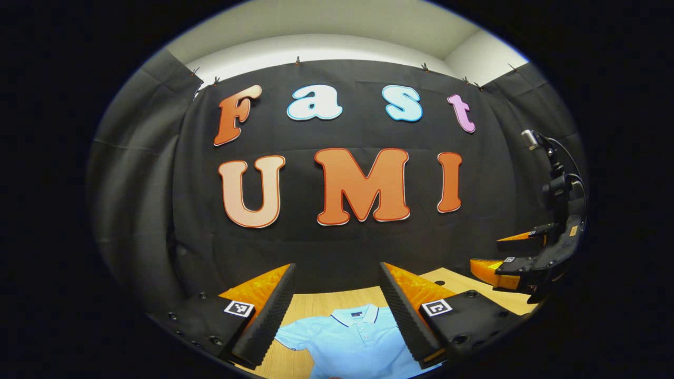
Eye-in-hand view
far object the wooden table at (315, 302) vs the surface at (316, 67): the surface at (316, 67)
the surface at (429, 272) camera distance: 66.8 centimetres
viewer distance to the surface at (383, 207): 63.5 centimetres
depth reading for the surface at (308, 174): 62.9 centimetres
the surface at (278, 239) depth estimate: 61.5 centimetres
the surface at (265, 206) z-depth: 61.5 centimetres
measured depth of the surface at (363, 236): 63.4 centimetres
